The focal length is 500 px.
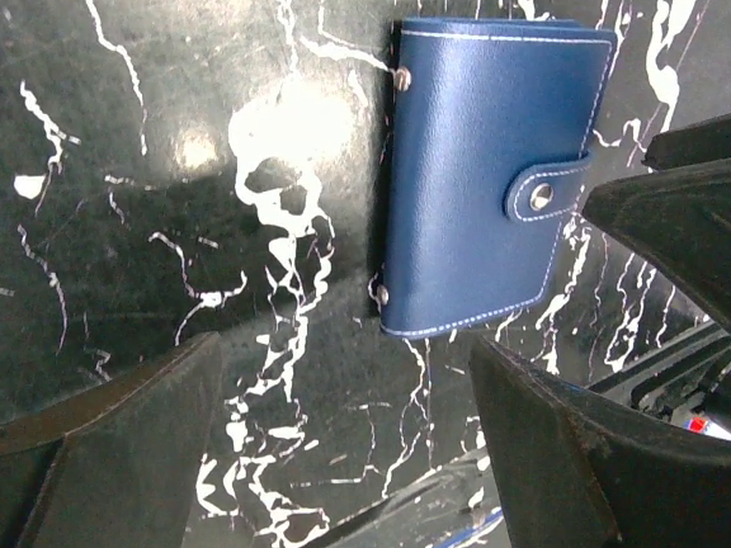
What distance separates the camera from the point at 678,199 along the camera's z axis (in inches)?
5.90

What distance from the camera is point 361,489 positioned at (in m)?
0.238

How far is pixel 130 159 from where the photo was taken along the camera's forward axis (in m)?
0.126

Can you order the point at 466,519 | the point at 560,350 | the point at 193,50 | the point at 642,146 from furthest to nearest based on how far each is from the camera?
1. the point at 466,519
2. the point at 560,350
3. the point at 642,146
4. the point at 193,50

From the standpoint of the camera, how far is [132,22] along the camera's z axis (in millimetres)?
114

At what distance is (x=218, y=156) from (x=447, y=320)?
99 mm

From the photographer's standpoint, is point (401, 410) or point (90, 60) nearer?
point (90, 60)

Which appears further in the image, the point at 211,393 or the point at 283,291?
the point at 283,291

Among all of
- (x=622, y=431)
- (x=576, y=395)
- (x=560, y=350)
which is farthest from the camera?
(x=560, y=350)

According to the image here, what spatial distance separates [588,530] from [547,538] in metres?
0.017

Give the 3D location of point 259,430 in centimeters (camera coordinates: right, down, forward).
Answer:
(-4.1, 6.1, 18.9)

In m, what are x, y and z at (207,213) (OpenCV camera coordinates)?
(-0.046, -0.017, 0.143)

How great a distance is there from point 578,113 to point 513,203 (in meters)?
0.036

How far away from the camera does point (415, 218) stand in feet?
0.526

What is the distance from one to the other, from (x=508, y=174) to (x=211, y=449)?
145 millimetres

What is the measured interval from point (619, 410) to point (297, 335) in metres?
0.112

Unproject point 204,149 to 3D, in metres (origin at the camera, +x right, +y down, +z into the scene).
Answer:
(-0.044, -0.034, 0.134)

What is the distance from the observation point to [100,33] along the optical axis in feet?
0.368

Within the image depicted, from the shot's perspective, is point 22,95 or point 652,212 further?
point 652,212

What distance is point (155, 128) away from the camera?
0.126 metres

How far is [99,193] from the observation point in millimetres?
126

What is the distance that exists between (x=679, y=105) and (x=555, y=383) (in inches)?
7.21

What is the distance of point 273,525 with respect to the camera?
21.9 cm
